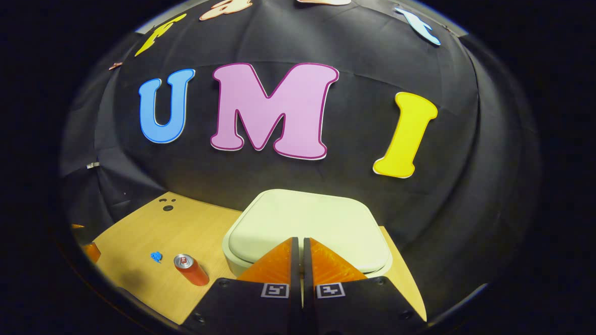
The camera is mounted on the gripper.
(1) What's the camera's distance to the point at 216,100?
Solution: 394 mm or so.
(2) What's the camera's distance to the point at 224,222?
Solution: 547 mm or so.
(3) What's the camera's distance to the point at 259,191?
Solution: 533 mm or so.
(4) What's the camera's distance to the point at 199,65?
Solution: 338 mm or so.
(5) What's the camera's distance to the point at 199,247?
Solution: 387 mm or so.
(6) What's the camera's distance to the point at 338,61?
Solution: 325 mm or so.
